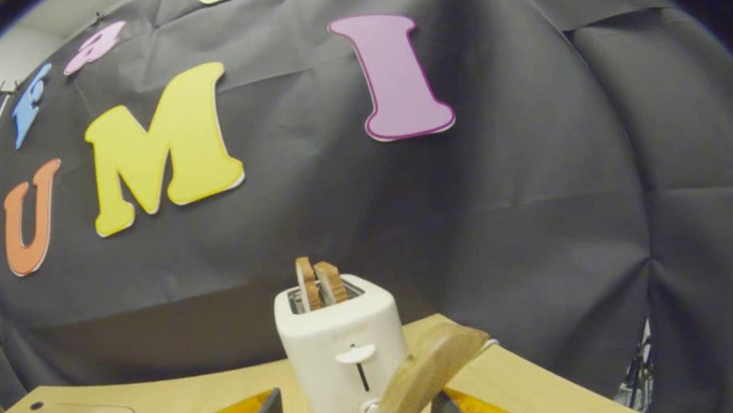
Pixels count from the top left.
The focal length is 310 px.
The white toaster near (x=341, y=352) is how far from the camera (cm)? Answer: 23.4 centimetres
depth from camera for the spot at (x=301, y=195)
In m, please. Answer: 0.480 metres
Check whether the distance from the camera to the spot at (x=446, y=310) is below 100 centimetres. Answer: yes
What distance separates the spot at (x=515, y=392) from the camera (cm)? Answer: 24.5 centimetres
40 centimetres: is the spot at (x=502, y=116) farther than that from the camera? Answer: yes
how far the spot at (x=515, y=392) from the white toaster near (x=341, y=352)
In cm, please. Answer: 20.1 centimetres
